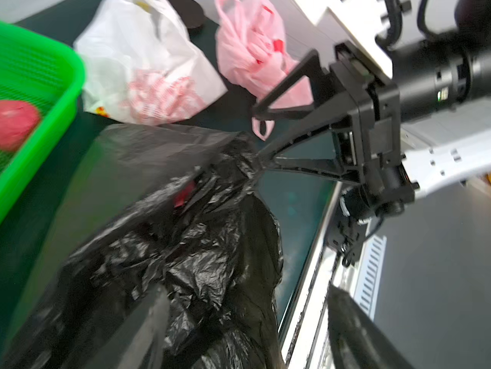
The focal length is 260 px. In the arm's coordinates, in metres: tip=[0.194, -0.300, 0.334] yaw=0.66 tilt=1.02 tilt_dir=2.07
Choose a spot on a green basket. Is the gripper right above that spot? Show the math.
Green basket: at (71, 66)
Going straight down, the gripper lands at: (190, 315)
Error right in the picture ≈ -0.220 m
Error up in the picture ≈ 0.307 m
Picture right, in the arm's axes = (cos(yaw), sin(yaw)) = (cos(0.66), sin(0.66)) = (0.790, 0.613)
Picture up, in the arm's axes = (-sin(yaw), cos(yaw)) = (-0.613, 0.790)
Move = error right * picture right + error up * picture up = -0.220 * (0.790, 0.613) + 0.307 * (-0.613, 0.790) = (-0.362, 0.108) m
New position = tip + move = (0.194, -0.300) + (-0.362, 0.108) = (-0.168, -0.192) m
Distance to move = sqrt((-0.362)^2 + 0.108^2) = 0.378 m
Lined up (within 0.02 m)? 0.378 >= 0.02, so no
